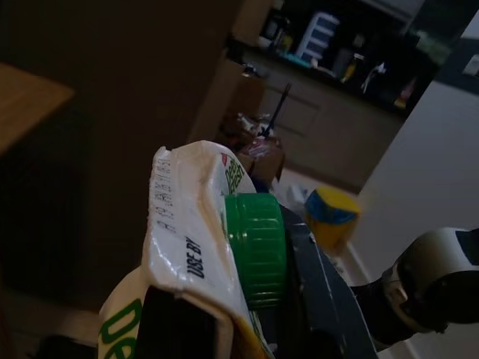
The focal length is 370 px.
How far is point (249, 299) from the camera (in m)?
0.08
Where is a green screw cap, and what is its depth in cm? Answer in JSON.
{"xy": [256, 248], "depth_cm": 7.7}
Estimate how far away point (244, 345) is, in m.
0.07
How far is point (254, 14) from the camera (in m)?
0.87
